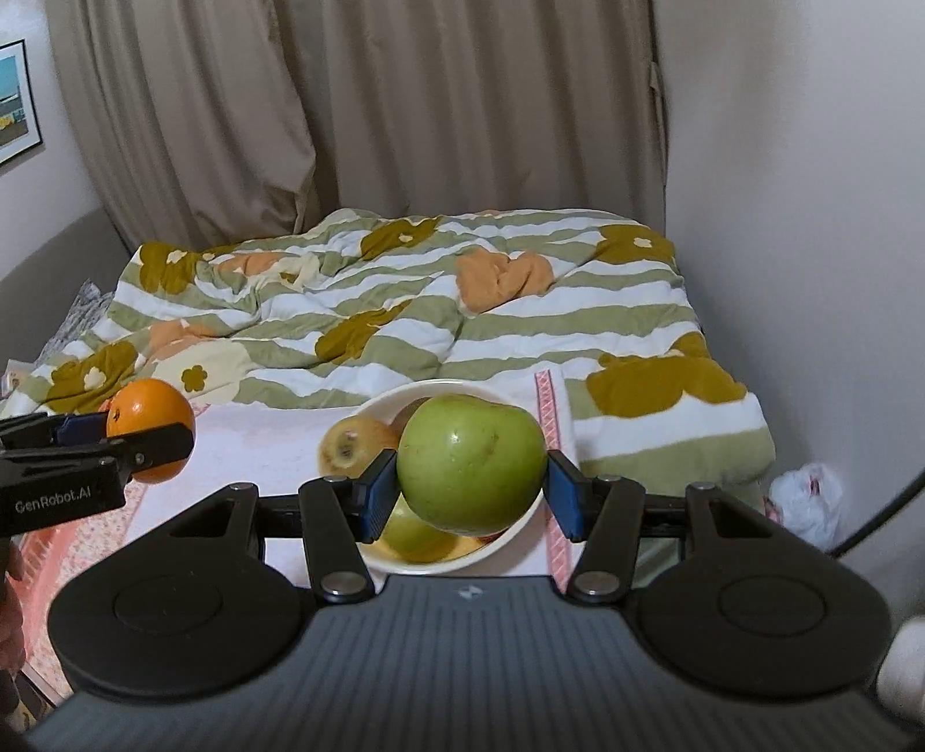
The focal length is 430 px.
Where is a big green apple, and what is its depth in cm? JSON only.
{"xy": [472, 463], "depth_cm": 11.7}
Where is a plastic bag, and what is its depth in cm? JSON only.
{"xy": [806, 503], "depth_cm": 51.1}
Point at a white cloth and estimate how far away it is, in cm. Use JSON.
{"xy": [260, 445], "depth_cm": 43.2}
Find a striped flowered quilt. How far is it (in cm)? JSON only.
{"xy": [404, 312], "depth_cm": 86.1}
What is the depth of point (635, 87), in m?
1.062
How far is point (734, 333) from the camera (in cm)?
88.1
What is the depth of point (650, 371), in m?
0.565
